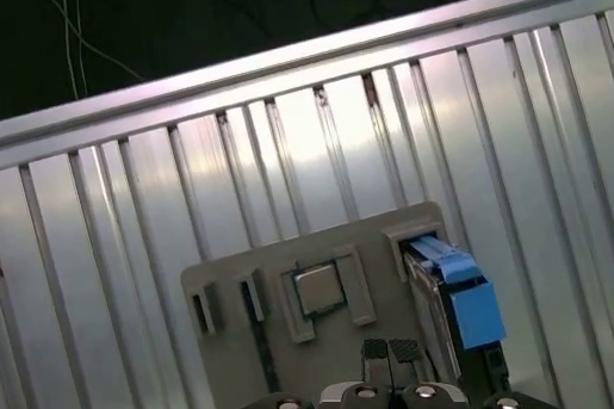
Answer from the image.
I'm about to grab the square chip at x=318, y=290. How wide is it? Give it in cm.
~3.2cm

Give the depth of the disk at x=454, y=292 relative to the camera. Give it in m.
~0.218m

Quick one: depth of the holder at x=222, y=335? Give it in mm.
~361mm

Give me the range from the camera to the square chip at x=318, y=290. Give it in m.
~0.356m

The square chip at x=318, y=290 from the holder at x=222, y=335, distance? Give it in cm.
~8.3cm

